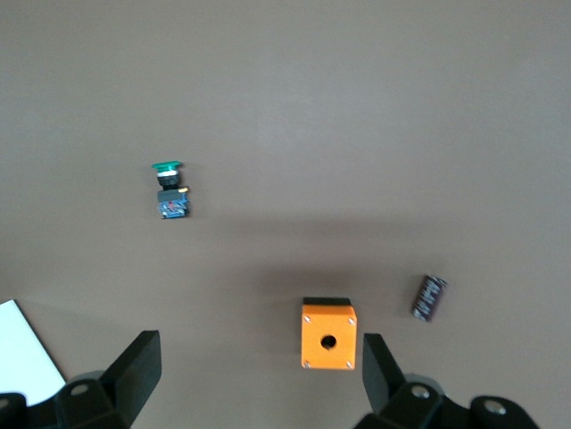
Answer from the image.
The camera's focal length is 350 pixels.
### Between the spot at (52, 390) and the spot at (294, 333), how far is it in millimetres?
403 millimeters

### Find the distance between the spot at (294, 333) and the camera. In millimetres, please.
534 millimeters

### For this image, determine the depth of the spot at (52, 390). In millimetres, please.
551 millimeters

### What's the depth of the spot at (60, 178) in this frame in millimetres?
512 millimeters

